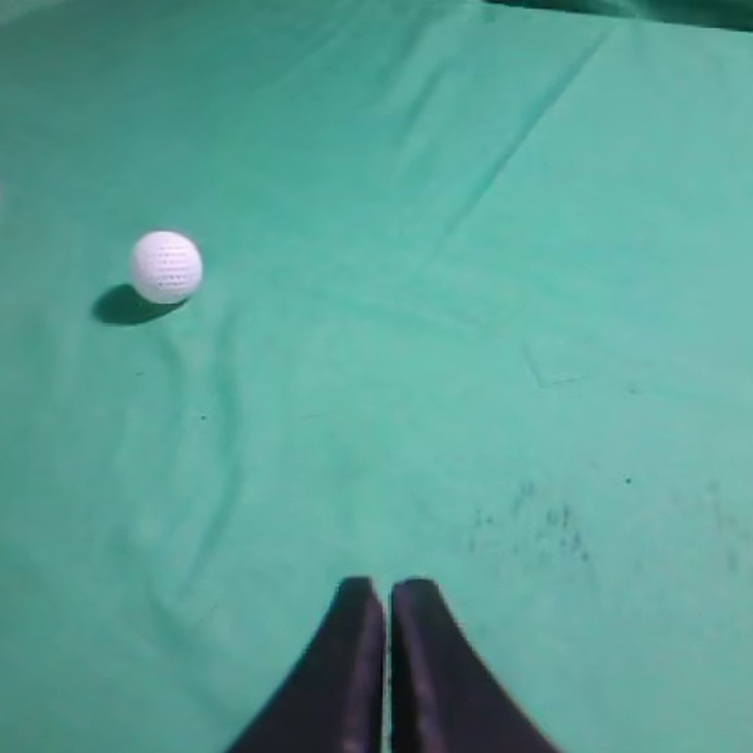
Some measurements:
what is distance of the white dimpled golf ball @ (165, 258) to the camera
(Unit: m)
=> about 0.477 m
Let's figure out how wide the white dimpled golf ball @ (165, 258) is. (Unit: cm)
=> about 3.9 cm
